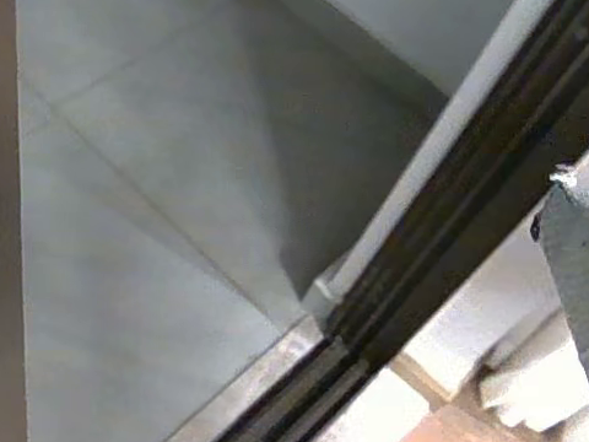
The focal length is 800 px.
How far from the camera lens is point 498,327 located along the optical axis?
1145 mm

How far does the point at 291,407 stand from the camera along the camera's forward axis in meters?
1.250

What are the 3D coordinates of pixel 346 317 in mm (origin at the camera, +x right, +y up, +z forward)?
(78, -153, 1288)

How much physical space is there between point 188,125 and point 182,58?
17.5 centimetres

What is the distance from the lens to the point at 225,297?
137.2cm

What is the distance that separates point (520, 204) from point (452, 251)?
0.124 metres

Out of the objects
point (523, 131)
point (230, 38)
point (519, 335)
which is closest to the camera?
point (523, 131)

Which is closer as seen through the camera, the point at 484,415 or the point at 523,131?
the point at 523,131

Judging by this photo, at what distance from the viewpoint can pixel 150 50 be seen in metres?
1.623

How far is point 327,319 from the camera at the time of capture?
132.6 centimetres

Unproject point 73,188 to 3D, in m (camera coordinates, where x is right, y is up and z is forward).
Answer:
(-0.398, 0.059, 1.396)

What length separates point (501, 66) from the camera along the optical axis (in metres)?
0.840

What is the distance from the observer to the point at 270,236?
1.467m

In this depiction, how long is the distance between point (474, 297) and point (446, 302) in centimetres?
3.9

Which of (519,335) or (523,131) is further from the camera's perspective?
(519,335)

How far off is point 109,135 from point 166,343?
43.3 cm

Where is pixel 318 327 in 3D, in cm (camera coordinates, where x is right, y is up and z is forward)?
(3.6, -17.9, 135.8)

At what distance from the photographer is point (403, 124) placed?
1.716 metres

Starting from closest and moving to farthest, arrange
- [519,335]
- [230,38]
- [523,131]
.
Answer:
[523,131], [519,335], [230,38]

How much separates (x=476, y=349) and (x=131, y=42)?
2.998 ft

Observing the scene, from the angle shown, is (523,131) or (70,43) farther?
(70,43)

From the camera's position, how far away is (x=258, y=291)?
1.395m

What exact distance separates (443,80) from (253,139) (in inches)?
16.14
